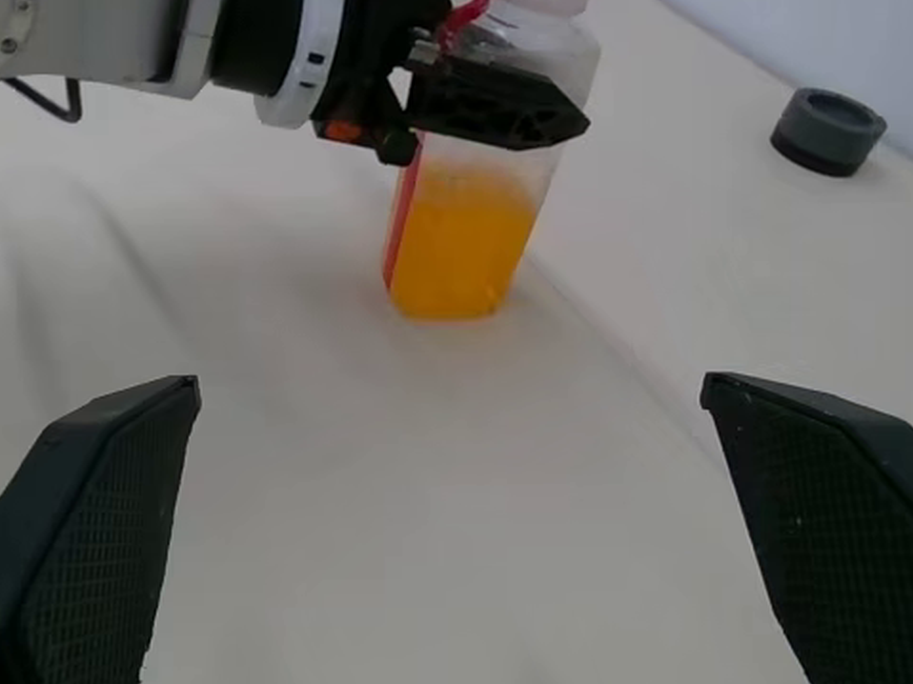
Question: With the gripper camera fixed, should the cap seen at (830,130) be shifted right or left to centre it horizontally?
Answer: left

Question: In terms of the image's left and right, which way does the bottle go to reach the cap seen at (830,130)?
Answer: right

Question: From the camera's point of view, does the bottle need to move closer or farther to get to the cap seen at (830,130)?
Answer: farther

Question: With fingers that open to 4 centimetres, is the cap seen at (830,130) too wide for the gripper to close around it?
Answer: yes

